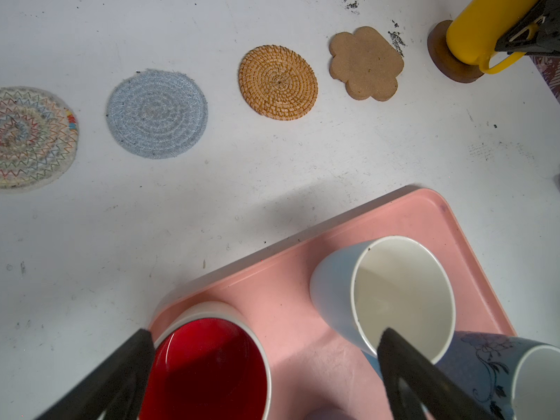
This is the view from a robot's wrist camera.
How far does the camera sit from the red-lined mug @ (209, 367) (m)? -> Maybe 0.213 m.
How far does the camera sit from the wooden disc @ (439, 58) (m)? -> Maybe 0.396 m.
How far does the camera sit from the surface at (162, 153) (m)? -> Maybe 0.246 m.
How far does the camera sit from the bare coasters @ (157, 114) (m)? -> Maybe 0.254 m.
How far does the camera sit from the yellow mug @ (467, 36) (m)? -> Maybe 0.367 m.
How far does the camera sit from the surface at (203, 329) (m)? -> Maybe 0.216 m.
